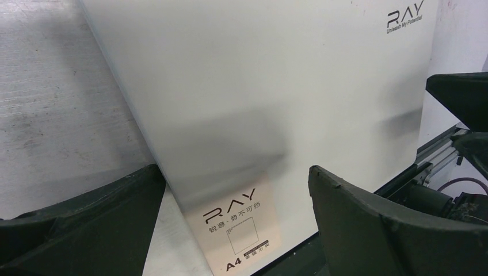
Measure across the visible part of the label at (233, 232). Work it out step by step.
Actual size: about 6.2 cm
Opposite edges: (201, 248), (275, 212)
Size in pixels = sqrt((275 - 201)^2 + (248 - 212)^2) = 82 px
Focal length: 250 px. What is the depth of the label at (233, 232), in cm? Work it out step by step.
Distance = focal length * actual size / size in pixels = 250 * 6.2 / 82 = 18.9 cm
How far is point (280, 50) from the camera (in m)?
0.15
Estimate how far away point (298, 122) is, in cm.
17.5
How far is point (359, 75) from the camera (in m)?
0.20
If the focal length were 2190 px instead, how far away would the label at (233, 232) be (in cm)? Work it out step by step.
Distance = focal length * actual size / size in pixels = 2190 * 6.2 / 82 = 165.6 cm
